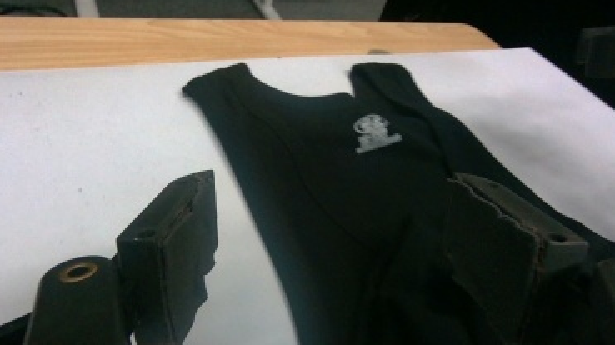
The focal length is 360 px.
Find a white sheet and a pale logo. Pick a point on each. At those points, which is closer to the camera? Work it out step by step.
White sheet: at (60, 152), depth: about 18.7 cm
Pale logo: at (377, 134), depth: about 24.9 cm
Compare the depths: 18.7 < 24.9
Closer to the camera: white sheet
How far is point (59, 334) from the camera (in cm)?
5.3
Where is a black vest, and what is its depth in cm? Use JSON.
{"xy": [337, 202], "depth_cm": 21.3}
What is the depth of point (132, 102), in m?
0.224
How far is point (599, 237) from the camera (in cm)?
26.0
